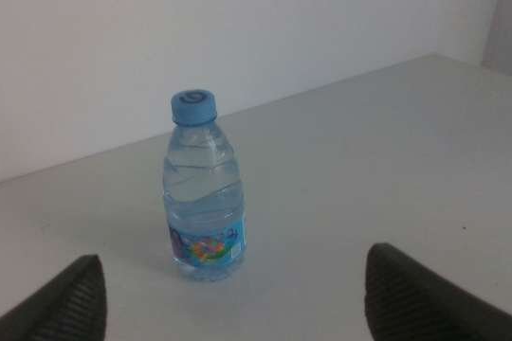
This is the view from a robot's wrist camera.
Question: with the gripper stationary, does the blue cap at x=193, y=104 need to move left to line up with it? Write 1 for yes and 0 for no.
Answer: 0

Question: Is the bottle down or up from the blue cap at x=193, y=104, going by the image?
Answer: down

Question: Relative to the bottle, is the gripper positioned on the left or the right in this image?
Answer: right

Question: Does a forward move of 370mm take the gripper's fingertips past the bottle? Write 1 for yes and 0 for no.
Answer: 1

